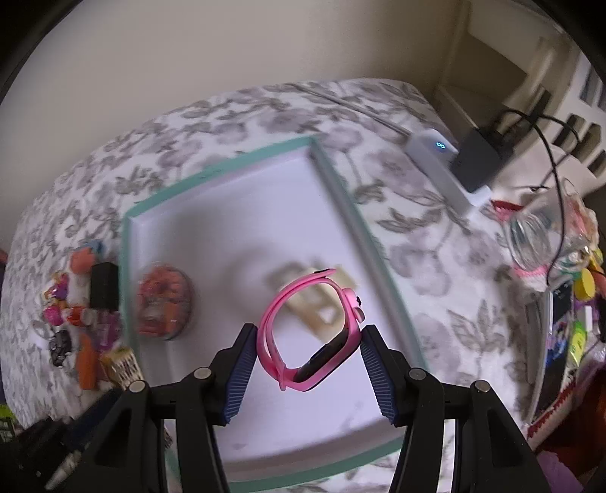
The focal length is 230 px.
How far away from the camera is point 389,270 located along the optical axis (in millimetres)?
169

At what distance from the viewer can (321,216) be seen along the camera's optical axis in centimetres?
21.8

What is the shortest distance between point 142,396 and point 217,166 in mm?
220

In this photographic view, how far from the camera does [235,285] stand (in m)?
0.199

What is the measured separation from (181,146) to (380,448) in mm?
421

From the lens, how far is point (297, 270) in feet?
0.661

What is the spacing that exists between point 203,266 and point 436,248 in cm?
22.7

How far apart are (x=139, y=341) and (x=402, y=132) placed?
39.3 centimetres

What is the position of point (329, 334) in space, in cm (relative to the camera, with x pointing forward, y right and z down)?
(18.1, 1.8, 5.3)

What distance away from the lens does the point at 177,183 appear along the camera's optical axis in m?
0.209

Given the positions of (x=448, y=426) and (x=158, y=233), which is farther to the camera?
(x=158, y=233)

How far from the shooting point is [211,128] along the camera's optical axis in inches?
10.93

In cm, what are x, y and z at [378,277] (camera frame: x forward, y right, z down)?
(18.9, 5.9, 0.9)

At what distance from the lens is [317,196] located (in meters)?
0.226

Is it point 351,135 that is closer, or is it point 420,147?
point 420,147

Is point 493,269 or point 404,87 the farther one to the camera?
point 404,87

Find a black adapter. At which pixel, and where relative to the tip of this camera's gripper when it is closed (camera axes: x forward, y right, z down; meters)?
[478, 157], offset (0.028, 0.160, -0.139)

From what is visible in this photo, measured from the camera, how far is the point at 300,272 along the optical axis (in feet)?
0.659
